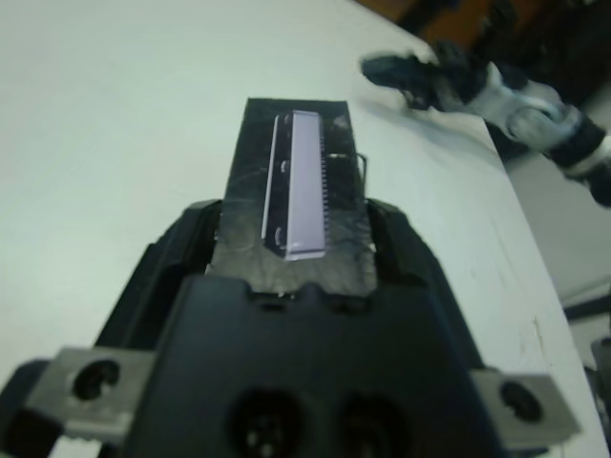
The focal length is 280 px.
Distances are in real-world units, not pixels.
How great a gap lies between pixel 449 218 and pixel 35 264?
0.283 meters

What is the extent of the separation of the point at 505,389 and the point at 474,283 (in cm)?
19.1

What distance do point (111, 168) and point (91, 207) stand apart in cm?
2.8

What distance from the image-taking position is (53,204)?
0.425 ft

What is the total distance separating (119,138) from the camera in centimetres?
16.8

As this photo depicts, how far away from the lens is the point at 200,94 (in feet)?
0.738

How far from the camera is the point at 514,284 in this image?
0.756 feet

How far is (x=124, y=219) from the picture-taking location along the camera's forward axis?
13.8 cm

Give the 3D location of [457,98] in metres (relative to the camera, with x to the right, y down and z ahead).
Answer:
(0.188, -0.147, 0.312)

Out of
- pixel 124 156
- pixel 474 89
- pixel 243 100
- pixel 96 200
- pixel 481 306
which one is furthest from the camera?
pixel 474 89

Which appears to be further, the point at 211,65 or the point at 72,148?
the point at 211,65

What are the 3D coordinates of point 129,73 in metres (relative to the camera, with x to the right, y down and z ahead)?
(-0.118, -0.116, 0.208)

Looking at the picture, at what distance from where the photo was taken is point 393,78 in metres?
0.309

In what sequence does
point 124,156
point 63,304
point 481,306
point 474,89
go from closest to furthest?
point 63,304, point 124,156, point 481,306, point 474,89

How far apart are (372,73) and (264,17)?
199 millimetres

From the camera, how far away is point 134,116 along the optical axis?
18.3 cm

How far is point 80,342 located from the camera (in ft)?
0.340

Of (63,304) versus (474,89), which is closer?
(63,304)

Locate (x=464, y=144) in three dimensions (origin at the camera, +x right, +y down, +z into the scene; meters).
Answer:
(0.239, -0.117, 0.382)

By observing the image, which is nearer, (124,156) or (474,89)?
(124,156)

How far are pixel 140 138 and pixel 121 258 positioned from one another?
0.085m

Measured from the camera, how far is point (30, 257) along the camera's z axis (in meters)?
0.113

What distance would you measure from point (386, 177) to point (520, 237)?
16.2 centimetres
